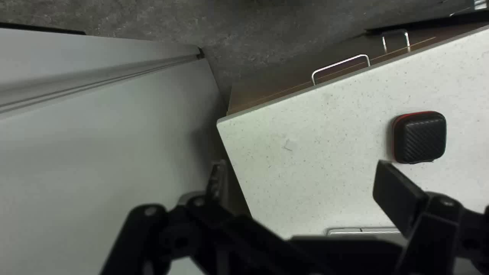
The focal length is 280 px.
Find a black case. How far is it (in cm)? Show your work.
Location: (418, 127)
Opposite edges: (419, 112), (419, 162)
Size in pixels = 162 - 112 = 50 px
Actual size ≈ 7.4 cm
Distance = focal length * actual size / size in pixels = 280 * 7.4 / 50 = 41.4 cm
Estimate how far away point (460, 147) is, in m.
0.436
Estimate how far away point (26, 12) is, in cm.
121.8
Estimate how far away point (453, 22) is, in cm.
62.6
